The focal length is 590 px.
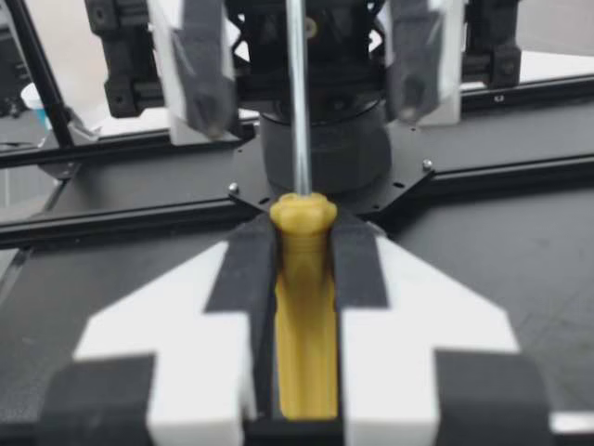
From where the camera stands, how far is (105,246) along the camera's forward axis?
584 mm

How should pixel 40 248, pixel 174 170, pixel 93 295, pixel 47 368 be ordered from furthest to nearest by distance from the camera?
1. pixel 174 170
2. pixel 40 248
3. pixel 93 295
4. pixel 47 368

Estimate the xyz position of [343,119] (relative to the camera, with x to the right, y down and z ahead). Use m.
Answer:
(0.044, -0.100, 0.526)

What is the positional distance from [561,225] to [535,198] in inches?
1.80

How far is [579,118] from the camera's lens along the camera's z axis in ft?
2.21

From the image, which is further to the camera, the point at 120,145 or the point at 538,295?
the point at 120,145

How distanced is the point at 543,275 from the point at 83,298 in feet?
1.28

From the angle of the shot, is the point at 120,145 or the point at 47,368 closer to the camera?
the point at 47,368

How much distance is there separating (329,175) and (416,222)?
9.2 cm

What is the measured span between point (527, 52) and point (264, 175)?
0.43 metres

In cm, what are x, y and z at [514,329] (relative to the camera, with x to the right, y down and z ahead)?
(16.1, 7.2, 43.2)

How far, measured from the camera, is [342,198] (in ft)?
1.82

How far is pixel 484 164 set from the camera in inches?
23.20

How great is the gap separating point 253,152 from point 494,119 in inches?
11.38

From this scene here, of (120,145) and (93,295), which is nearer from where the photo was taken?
(93,295)

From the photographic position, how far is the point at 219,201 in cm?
59.8

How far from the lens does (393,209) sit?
1.825ft

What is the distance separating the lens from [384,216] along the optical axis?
0.55 meters

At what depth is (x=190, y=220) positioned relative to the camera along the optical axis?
23.55 inches

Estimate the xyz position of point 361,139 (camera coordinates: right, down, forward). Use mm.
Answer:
(62, -84, 542)

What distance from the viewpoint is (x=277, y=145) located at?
0.55 metres

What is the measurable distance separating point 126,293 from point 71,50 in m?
0.34

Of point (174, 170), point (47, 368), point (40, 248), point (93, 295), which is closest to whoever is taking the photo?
point (47, 368)
